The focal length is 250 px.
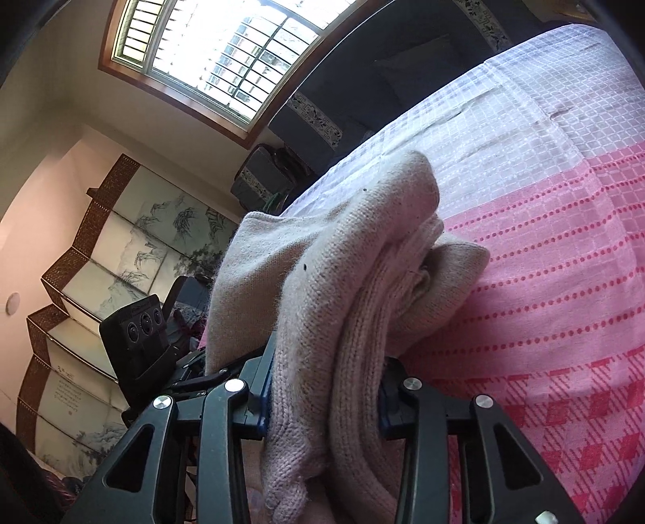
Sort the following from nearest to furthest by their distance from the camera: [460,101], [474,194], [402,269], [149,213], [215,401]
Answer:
[215,401] < [402,269] < [474,194] < [460,101] < [149,213]

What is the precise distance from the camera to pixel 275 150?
59.15 inches

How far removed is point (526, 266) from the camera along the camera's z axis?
10.9cm

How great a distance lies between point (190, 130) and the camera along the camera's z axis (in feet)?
4.951

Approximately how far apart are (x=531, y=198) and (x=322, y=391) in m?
0.173

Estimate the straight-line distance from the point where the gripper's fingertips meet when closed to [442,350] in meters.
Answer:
0.070

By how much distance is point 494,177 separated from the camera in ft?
0.500

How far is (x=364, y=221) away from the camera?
0.083m

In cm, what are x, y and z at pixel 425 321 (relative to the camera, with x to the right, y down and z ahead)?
(4.6, 2.0, 10.4)

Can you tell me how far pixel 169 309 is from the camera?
1539 millimetres

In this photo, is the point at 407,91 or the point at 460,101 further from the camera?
the point at 407,91

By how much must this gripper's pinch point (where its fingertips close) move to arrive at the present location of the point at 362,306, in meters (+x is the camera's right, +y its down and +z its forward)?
(0.013, -0.026, -0.045)

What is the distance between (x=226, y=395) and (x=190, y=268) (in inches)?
86.28

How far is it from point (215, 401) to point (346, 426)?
0.044m

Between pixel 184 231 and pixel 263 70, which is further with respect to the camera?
pixel 184 231

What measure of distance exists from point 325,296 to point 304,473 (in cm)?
6.5

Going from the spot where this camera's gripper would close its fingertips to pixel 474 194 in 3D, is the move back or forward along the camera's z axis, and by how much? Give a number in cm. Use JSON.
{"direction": "forward", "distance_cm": 3.5}

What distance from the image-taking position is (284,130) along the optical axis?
1257mm

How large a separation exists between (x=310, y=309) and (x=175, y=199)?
91.01 inches

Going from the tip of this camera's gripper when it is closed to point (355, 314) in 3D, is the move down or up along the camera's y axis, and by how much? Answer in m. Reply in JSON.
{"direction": "up", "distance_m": 0.024}

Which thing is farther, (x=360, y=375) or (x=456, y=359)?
(x=456, y=359)

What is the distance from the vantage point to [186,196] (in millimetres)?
1917

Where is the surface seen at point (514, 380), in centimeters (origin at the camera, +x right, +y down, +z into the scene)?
(9.4, 5.1, 8.8)

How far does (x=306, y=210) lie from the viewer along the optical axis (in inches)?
18.77

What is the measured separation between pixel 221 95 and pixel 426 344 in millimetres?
2114

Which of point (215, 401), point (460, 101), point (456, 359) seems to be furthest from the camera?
point (460, 101)

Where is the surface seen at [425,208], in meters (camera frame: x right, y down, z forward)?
(0.041, -0.027, 0.091)
